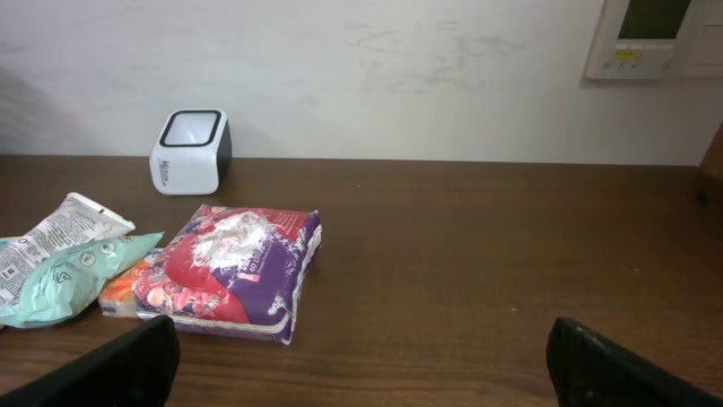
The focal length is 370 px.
Without any mirroring error, which side of the gripper does the mint pouch seen at column 63, row 284 show up on in the camera image, right or left? left
Which side of the red-and-purple pack seen at column 221, row 280 is the mint pouch seen at column 63, row 284 not on, right or left? right
